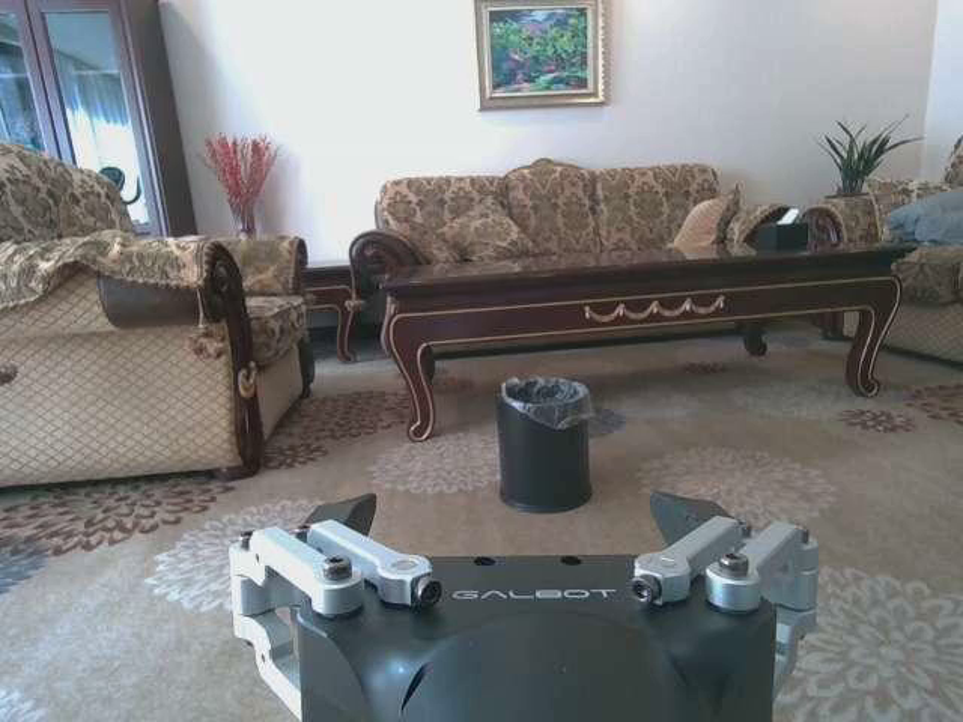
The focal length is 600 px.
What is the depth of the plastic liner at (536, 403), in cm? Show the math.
Physical size ≈ 19.3 cm
Edges: (507, 403), (590, 403)
Size in pixels = 590 − 507 = 83 px
Distance from the camera = focal length × physical size / size in pixels = 600 × 19.3 / 83 = 139.5 cm
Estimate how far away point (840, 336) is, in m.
2.86
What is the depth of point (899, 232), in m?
2.39
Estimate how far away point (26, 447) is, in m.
1.56
